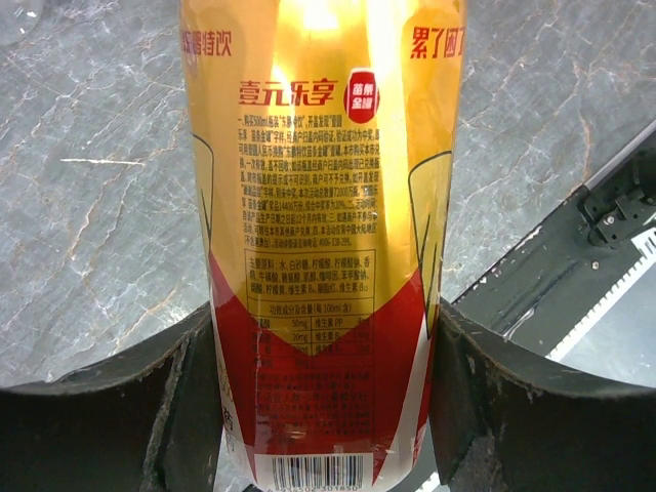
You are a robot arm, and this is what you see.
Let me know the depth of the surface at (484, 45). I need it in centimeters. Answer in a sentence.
From where the picture was taken, the surface at (484, 45) is about 44.6 cm away.
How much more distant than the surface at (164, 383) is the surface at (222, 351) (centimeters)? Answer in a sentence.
How much farther the surface at (222, 351) is than the surface at (164, 383) from the camera: 2.6 cm.
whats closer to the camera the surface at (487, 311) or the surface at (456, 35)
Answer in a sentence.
Of the surface at (487, 311) and the surface at (456, 35), the one in front from the camera's view is the surface at (456, 35).
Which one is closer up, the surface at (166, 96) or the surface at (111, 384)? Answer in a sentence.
Of the surface at (166, 96) and the surface at (111, 384), the lower depth value goes to the surface at (111, 384).
